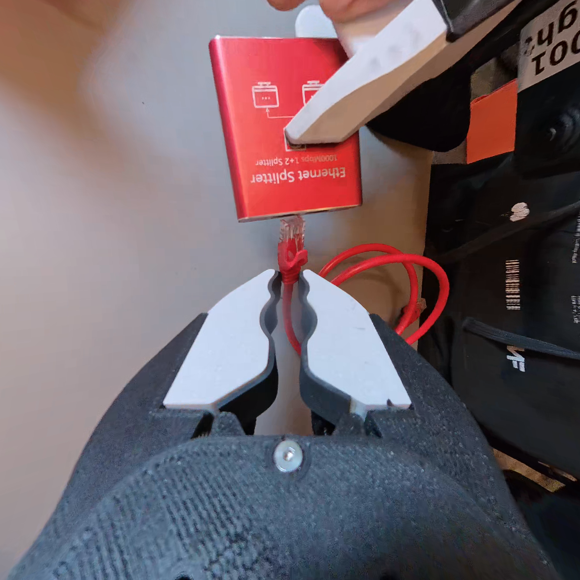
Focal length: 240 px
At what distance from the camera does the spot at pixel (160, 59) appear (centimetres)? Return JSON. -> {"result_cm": 14.6}
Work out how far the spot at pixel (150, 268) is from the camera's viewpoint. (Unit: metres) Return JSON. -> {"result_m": 0.149}
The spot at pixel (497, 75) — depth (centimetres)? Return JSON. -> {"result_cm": 162.1}
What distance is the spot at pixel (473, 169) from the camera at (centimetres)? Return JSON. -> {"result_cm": 30.3}
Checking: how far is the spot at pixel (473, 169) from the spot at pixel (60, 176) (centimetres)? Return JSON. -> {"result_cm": 40.1}
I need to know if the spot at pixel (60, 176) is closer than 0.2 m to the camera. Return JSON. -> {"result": true}
